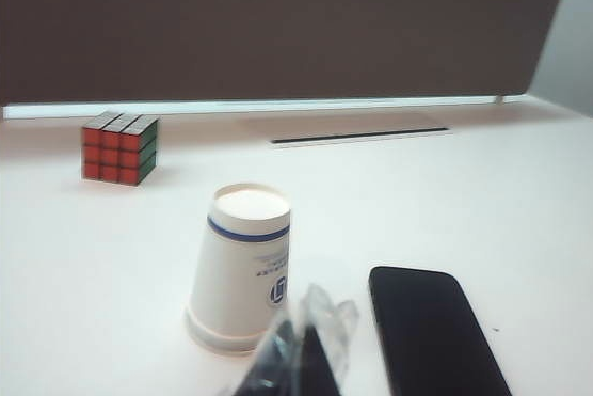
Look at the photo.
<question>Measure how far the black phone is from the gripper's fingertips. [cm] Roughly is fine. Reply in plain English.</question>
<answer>Something like 29 cm.</answer>
